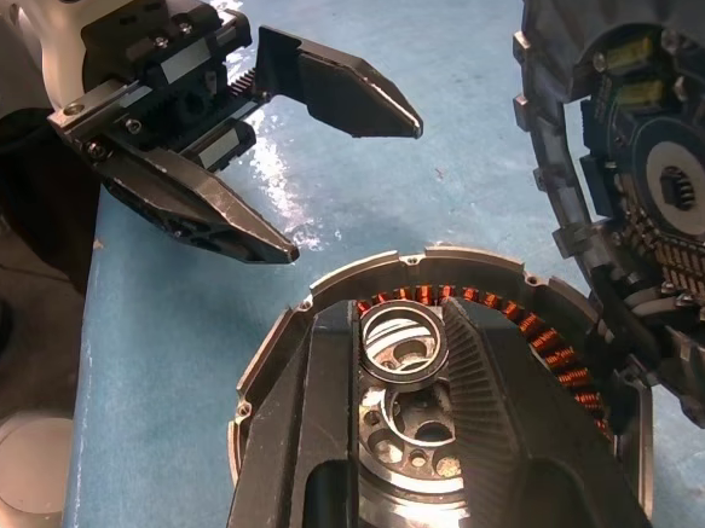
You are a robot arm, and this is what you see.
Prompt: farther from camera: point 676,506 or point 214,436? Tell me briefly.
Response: Point 214,436, by depth.

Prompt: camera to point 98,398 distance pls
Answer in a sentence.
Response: It's about 164 mm away.

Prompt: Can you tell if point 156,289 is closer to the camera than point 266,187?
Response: yes

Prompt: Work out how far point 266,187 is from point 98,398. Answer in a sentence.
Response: The distance is about 114 mm.

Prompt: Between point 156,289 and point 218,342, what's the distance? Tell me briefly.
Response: 44 mm

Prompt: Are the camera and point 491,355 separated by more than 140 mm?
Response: no

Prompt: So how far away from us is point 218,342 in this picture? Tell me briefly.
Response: Around 168 mm.

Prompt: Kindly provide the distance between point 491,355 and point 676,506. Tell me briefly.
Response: 79 mm

